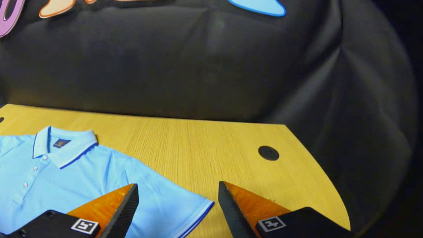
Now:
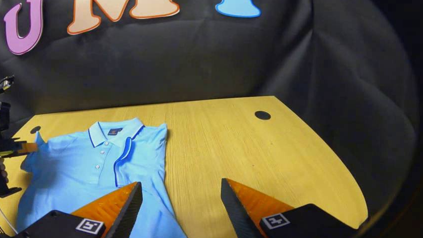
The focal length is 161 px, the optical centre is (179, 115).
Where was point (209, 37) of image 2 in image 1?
[211, 32]
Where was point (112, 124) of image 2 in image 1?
[63, 133]
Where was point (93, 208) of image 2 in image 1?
on the gripper
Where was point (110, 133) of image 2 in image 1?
[56, 144]
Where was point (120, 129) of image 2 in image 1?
[67, 141]
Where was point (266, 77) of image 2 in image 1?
[280, 100]
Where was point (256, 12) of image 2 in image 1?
[280, 11]
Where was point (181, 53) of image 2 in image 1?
[168, 50]
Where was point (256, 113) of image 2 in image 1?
[260, 149]
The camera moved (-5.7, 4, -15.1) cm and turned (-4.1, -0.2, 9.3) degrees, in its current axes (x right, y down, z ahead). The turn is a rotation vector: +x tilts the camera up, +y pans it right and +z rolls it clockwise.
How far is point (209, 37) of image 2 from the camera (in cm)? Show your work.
In image 1: (211, 32)
Lens distortion: too large to triangulate
Estimated depth ≈ 43.6 cm
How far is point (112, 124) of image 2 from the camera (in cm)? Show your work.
In image 1: (63, 133)
Lens distortion: too large to triangulate
Estimated depth ≈ 45.9 cm
